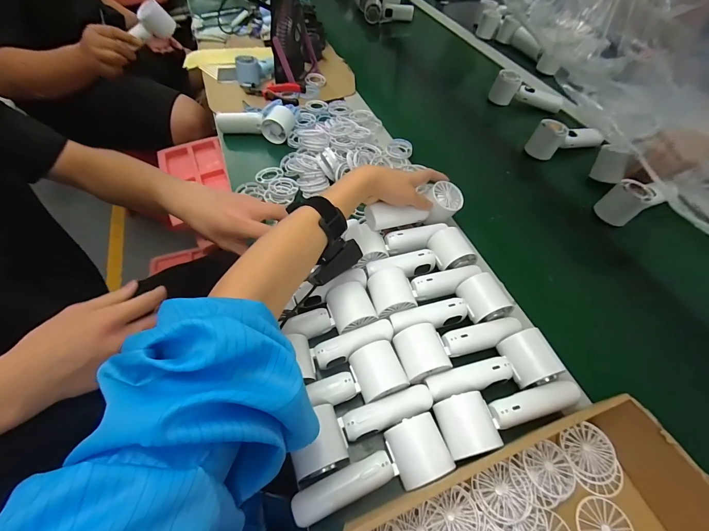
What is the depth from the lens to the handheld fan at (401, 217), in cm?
47.9
